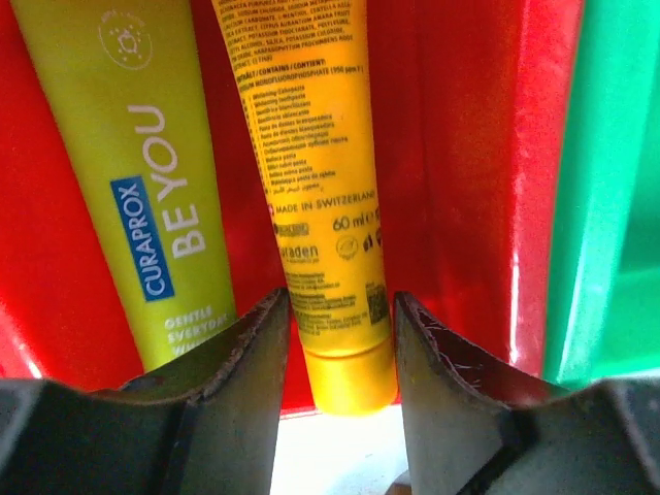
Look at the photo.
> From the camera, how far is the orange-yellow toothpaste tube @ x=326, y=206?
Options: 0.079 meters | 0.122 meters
0.122 meters
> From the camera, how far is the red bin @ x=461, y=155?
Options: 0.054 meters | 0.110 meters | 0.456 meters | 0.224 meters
0.110 meters
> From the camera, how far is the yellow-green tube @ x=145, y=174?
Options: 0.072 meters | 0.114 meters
0.114 meters
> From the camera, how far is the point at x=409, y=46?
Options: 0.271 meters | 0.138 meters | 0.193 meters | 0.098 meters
0.138 meters
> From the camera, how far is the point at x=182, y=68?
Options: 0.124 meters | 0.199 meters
0.124 meters
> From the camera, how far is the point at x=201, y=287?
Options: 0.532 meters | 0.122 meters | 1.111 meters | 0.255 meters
0.122 meters
